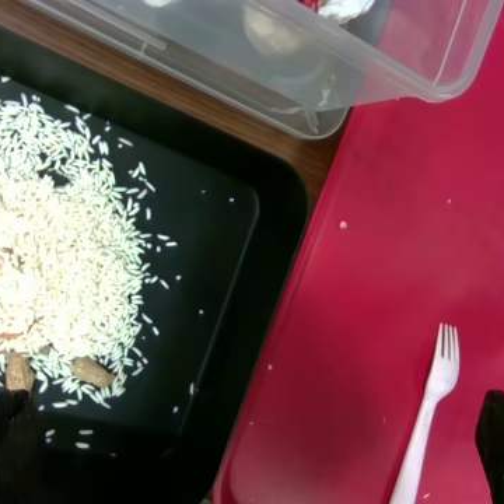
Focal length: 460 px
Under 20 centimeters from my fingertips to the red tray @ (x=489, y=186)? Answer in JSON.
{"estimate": false}
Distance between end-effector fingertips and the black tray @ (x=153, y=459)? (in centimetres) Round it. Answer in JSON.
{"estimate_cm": 18}
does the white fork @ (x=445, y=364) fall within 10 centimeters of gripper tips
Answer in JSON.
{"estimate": false}
